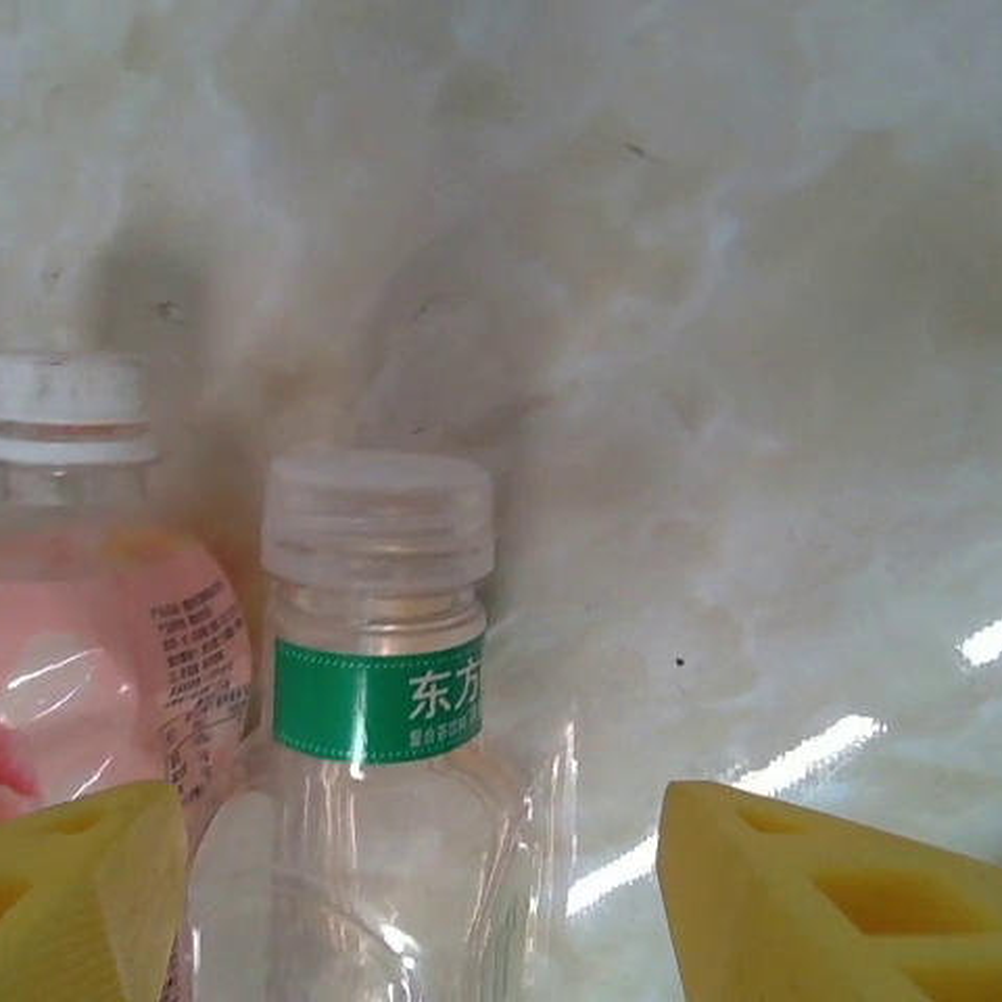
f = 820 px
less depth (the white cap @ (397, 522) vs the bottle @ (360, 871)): The white cap
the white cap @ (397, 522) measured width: 0.9 inches
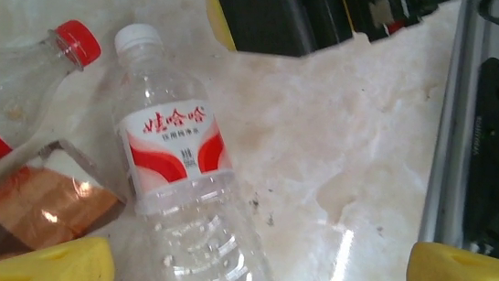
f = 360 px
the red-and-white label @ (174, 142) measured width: 2.1 inches
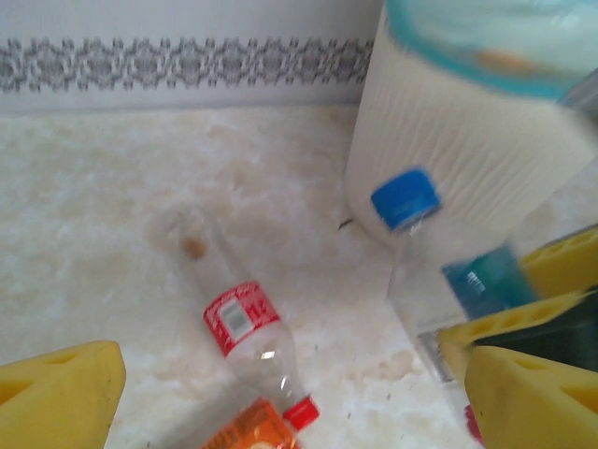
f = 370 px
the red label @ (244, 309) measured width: 2.3 inches
